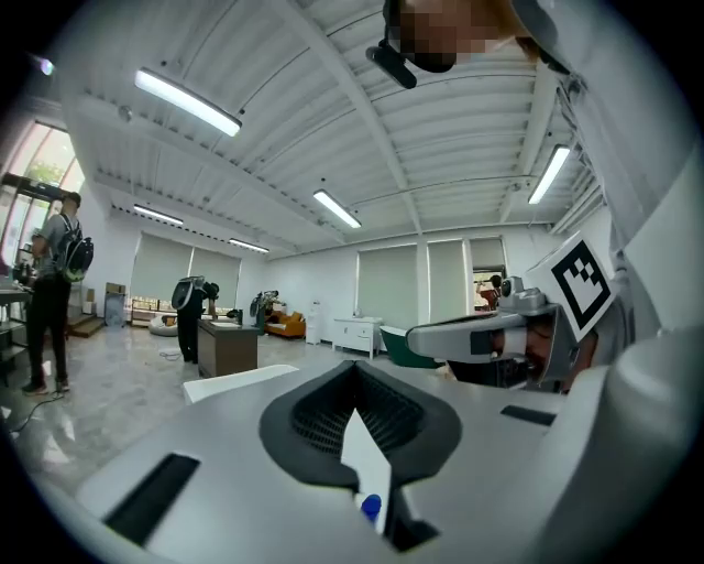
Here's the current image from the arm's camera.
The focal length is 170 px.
Query: If you measured straight from pixel (244, 370) to pixel (355, 172) with a ruler, what would you get?
Result: 2.83 m.
Query: If you measured straight from pixel (466, 201) to pixel (252, 196) with a ruler, what would you get?
Result: 3.85 m.
Query: If you measured straight from pixel (459, 153) to pixel (293, 208) with a ruler, what would you get?
Result: 2.72 m.
Query: i need the depth for pixel (244, 370)
Result: 1.44 m.
Query: Can you tell if pixel (459, 153) is more than 3 m away from the camera? Answer yes or no.
Result: No.
